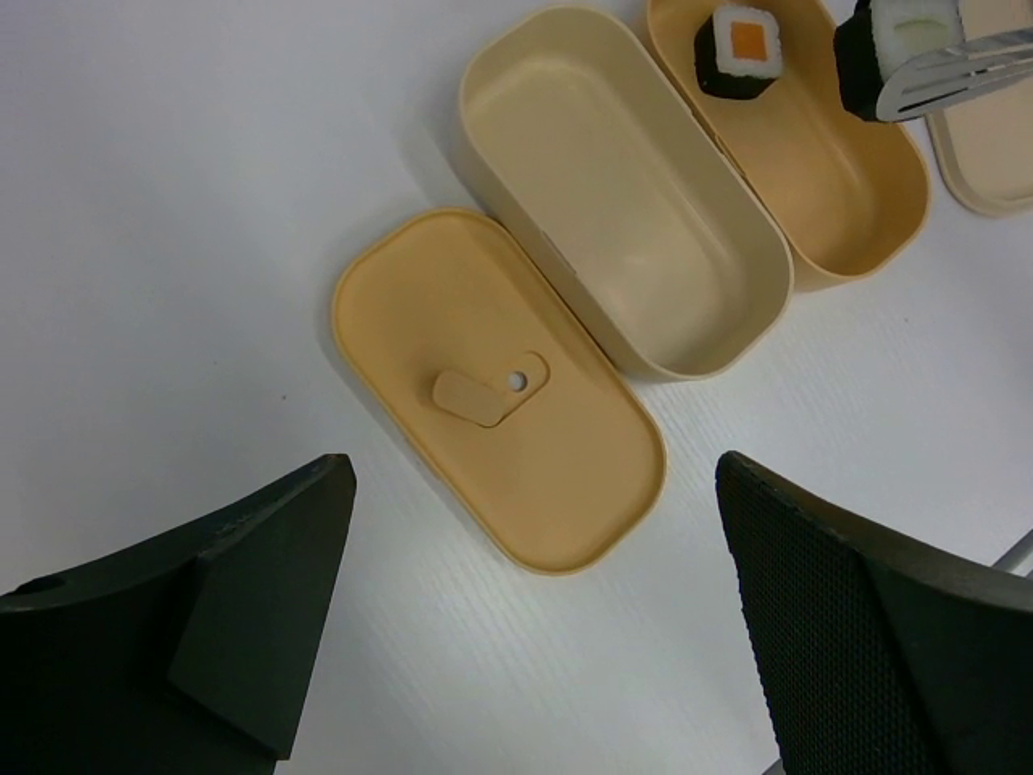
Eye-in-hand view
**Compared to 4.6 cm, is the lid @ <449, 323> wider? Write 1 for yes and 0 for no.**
1

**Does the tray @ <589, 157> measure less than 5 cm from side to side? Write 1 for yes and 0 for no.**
0

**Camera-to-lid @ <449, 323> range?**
30.6 cm

